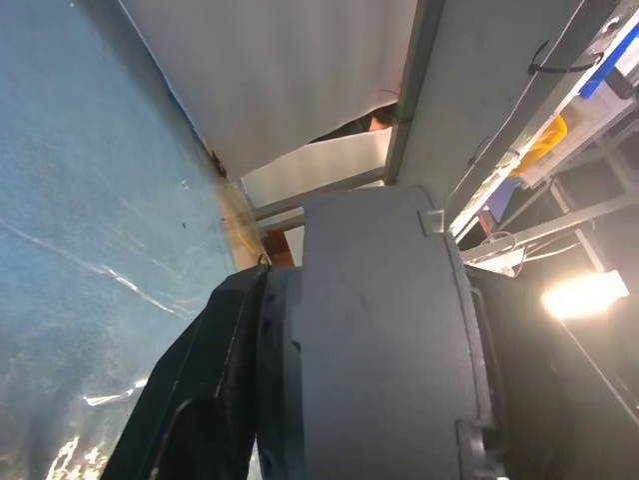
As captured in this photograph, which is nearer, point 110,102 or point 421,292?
point 421,292

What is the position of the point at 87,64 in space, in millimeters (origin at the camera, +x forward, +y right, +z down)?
(325, -201, -155)

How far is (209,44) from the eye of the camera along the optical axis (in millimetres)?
584

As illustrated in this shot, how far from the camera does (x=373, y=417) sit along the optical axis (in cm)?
6.1

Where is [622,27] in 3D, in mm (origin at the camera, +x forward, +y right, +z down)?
(323, 254, -185)

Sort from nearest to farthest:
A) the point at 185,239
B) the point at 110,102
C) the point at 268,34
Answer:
the point at 110,102, the point at 185,239, the point at 268,34

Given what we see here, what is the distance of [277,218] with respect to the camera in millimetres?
1160

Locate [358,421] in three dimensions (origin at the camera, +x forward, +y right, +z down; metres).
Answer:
(0.061, 0.006, 0.028)

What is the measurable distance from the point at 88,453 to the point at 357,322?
167mm

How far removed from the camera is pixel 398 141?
2.903 ft

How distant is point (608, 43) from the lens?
0.340 m

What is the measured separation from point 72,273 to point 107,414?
74mm

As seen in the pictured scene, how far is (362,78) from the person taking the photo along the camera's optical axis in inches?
30.15

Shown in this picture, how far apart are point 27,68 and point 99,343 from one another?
17.4 centimetres

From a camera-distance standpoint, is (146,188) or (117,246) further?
(146,188)

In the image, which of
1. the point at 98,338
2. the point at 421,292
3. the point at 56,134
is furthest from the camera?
the point at 56,134

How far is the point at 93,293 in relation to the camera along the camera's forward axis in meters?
0.214

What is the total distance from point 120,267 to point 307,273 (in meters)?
0.229

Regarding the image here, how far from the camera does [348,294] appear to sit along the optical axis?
6.8 cm

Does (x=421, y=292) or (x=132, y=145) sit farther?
(x=132, y=145)

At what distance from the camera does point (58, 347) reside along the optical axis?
17.1cm

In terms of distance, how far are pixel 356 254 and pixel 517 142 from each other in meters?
0.488

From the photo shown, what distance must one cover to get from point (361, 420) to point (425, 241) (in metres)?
0.033
